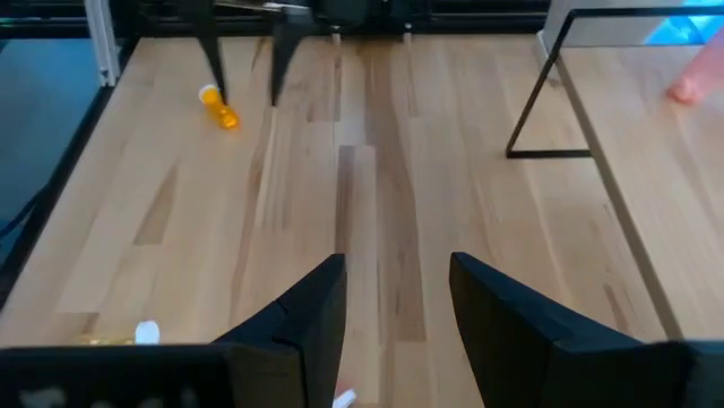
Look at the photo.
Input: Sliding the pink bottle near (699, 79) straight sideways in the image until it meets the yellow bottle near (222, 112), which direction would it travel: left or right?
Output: left
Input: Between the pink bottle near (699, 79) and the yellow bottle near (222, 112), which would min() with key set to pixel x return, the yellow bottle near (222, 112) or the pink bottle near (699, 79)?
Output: the yellow bottle
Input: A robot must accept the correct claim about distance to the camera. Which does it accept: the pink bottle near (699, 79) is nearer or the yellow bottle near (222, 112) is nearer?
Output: the pink bottle is nearer
